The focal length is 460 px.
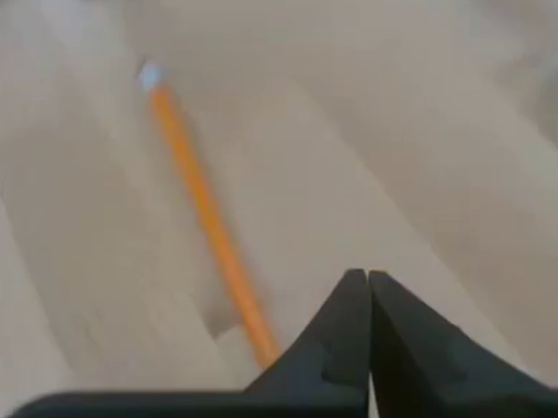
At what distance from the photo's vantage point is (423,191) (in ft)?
0.684

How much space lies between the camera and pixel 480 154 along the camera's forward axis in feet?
0.724

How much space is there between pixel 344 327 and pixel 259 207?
0.437 ft

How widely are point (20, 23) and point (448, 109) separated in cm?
23.5

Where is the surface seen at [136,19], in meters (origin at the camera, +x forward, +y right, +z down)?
(0.271, -0.079, -0.106)

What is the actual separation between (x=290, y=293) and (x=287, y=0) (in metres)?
0.189

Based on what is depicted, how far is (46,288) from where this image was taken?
18.5 centimetres

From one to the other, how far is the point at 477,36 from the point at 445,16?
24 mm

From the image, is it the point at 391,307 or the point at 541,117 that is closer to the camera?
the point at 391,307

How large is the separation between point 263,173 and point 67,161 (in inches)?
3.41

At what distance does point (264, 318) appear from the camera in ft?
0.580

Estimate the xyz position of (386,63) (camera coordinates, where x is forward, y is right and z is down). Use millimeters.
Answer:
(255, 60, -82)

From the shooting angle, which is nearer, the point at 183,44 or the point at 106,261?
the point at 106,261

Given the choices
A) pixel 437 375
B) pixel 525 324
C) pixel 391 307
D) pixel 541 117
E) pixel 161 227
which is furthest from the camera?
pixel 541 117

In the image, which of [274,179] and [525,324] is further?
[274,179]

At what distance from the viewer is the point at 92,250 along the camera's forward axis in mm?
194

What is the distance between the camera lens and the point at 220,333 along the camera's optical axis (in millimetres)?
174

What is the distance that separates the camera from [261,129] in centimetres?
22.9

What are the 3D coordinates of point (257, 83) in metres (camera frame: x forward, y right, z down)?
(0.245, -0.010, -0.065)

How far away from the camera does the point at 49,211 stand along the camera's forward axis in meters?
0.204

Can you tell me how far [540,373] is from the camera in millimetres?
162

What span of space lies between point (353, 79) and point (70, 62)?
0.481ft

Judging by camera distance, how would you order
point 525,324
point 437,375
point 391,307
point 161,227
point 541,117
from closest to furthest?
1. point 437,375
2. point 391,307
3. point 525,324
4. point 161,227
5. point 541,117
